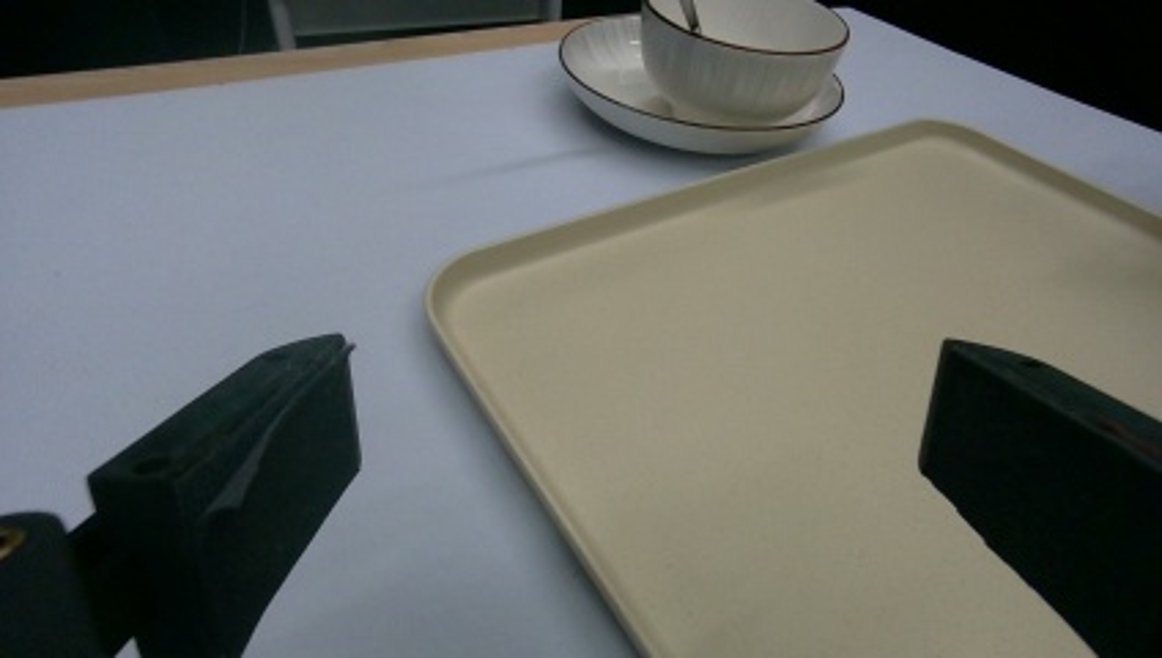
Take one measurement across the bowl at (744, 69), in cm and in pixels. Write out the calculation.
Physical size ≈ 10.0 cm
Edge pixels: (645, 60), (837, 60)
Apparent size = 837 − 645 = 192 px
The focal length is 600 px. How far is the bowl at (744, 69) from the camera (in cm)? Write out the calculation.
Distance = focal length × physical size ÷ apparent size = 600 × 10.0 ÷ 192 = 31.2 cm
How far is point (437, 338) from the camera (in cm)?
21.6
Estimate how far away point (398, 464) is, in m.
0.19
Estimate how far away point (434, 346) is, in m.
0.23
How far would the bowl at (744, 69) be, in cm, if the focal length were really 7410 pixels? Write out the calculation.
Distance = focal length × physical size ÷ apparent size = 7410 × 10.0 ÷ 192 = 385.9 cm
